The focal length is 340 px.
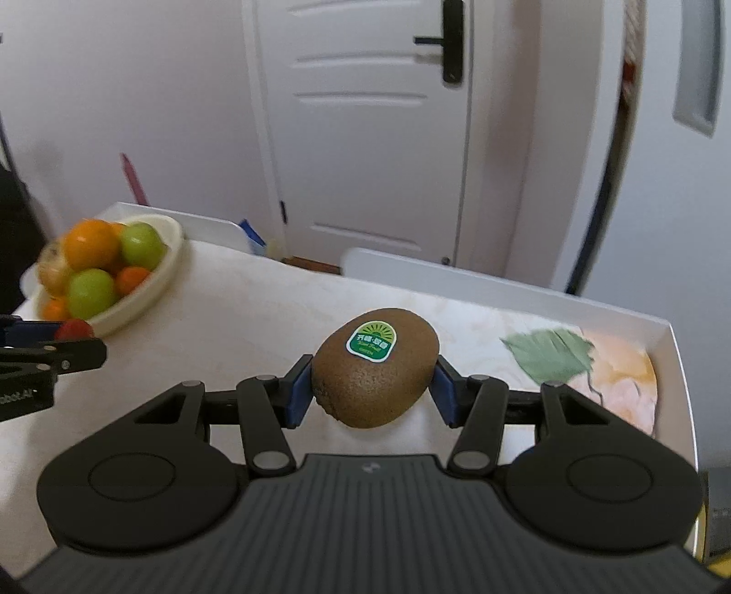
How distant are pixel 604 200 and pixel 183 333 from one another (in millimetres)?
370

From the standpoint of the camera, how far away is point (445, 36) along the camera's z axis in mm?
786

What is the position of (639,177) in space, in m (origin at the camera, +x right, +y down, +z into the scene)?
(0.218, -0.083, 0.201)

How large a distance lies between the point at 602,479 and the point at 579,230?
0.874 ft

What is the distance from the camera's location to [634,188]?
8.19 inches

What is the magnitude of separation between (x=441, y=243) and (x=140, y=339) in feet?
3.747

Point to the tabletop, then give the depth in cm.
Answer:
[256, 320], 26.0 cm

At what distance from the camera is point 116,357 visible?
8.83 inches

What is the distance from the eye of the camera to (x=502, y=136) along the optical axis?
924 mm

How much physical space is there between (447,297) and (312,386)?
159mm

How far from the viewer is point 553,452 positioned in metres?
0.054

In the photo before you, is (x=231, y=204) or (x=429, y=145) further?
(x=231, y=204)

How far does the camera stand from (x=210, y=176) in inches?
43.19

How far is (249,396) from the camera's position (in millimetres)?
85

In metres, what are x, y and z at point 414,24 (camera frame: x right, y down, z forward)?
(0.134, -0.770, 0.808)

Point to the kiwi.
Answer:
[375,366]

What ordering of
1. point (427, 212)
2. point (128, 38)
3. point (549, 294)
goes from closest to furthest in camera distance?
point (549, 294), point (128, 38), point (427, 212)

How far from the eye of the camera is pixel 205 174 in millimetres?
1071

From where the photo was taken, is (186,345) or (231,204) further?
(231,204)
